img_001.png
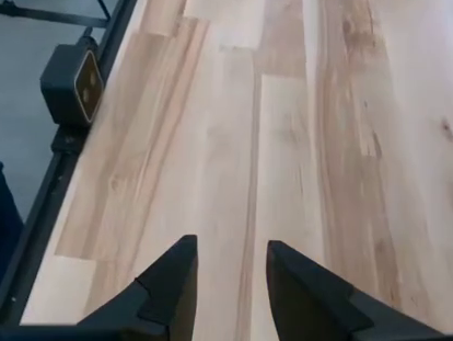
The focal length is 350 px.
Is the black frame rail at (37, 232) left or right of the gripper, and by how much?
4.9 in to the left

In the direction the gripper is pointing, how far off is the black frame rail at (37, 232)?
4.8 in

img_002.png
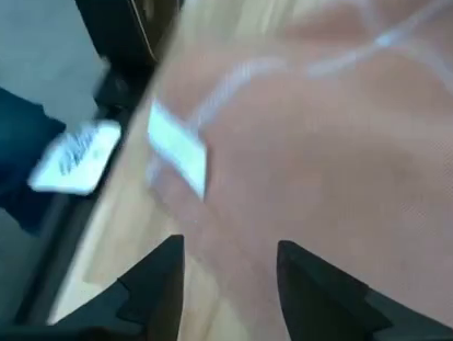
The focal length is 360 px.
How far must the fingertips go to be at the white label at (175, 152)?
2.6 in

